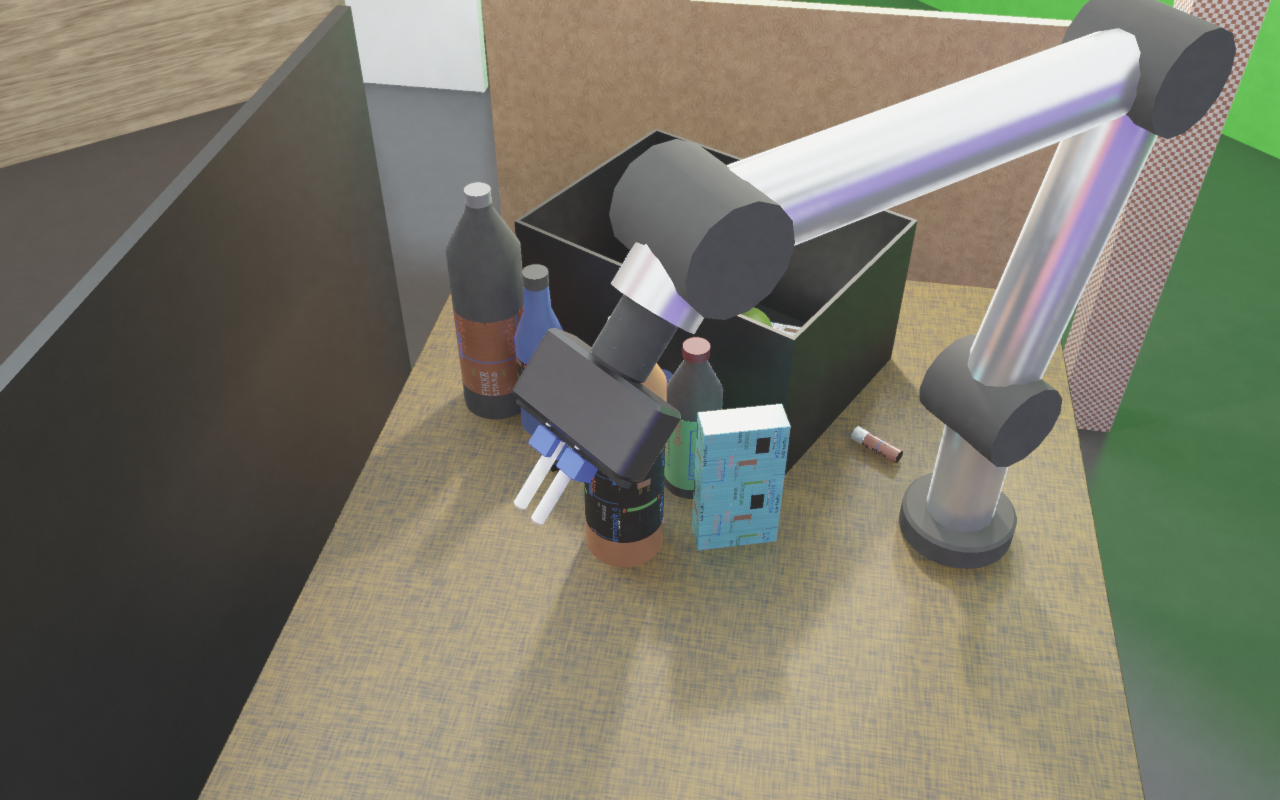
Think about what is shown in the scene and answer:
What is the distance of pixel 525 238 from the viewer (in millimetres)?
1412

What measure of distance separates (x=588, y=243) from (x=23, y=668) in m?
0.852

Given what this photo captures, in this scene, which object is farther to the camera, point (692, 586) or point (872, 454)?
point (872, 454)

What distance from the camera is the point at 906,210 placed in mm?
1810

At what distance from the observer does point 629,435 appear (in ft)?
2.742

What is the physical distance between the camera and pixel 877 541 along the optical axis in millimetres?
1303

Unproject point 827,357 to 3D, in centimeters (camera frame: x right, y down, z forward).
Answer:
(22.1, -5.0, 134.0)

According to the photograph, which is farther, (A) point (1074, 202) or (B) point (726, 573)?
(B) point (726, 573)

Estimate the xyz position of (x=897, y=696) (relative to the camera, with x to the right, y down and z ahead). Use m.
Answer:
(0.260, 0.299, 1.146)

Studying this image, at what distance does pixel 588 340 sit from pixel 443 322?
273 millimetres

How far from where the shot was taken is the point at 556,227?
1.478m

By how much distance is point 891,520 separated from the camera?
1.328 m

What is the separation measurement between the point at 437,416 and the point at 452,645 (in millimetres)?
365

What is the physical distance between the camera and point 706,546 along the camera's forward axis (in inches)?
50.75

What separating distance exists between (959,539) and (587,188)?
652 millimetres

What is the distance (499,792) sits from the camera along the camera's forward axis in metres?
1.065

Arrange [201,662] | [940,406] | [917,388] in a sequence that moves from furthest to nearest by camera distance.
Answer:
[917,388] → [201,662] → [940,406]

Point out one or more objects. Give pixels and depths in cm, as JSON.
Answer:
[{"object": "bottle", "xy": [486, 304], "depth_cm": 133.9}]
